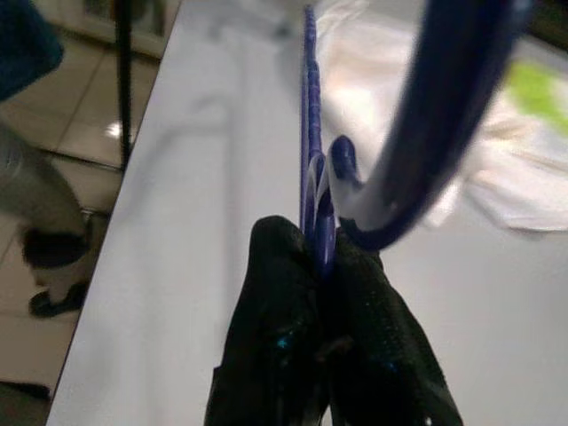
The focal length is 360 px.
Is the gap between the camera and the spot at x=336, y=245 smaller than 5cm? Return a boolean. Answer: false
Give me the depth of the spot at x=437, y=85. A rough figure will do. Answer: 5cm
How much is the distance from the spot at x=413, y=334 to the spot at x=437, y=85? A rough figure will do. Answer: 4cm
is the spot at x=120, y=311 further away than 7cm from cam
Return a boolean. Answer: true
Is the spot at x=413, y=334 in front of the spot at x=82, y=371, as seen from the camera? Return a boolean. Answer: true
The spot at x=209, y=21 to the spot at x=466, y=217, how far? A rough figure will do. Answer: 26cm
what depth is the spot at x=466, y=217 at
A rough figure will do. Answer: 29cm
